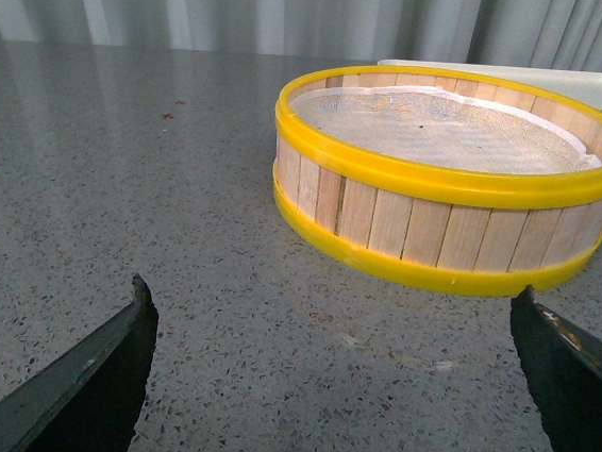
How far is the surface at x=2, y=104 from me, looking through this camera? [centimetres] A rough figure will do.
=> 44 centimetres
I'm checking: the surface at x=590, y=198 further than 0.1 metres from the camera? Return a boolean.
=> True
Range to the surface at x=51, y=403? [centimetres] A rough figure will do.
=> 6 centimetres
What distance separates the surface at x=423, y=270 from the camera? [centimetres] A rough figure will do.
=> 21 centimetres
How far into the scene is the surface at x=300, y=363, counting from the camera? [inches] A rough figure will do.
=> 7 inches
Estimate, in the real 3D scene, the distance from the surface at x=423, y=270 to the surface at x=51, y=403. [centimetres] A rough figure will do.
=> 18 centimetres
